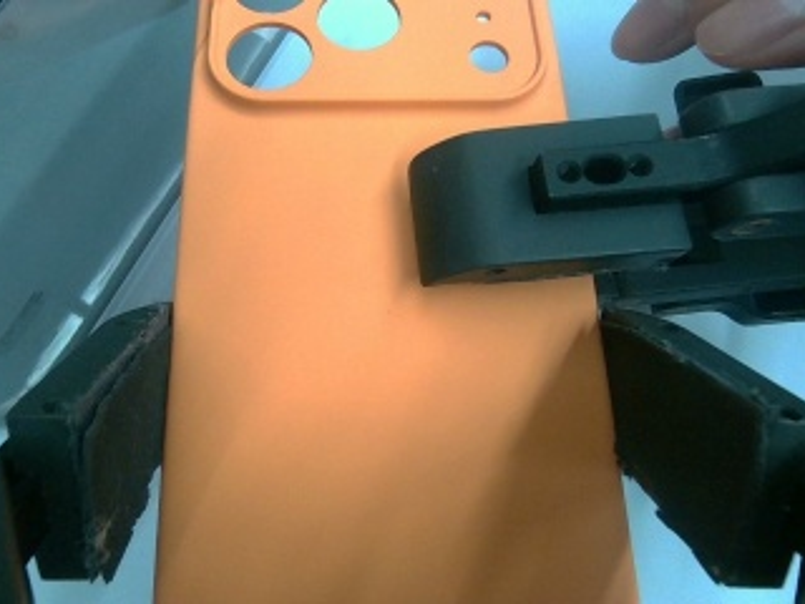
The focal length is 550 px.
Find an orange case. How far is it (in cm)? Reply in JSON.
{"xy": [391, 471], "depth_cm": 8.3}
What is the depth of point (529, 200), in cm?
8.5
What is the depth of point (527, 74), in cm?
9.8
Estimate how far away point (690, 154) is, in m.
0.08
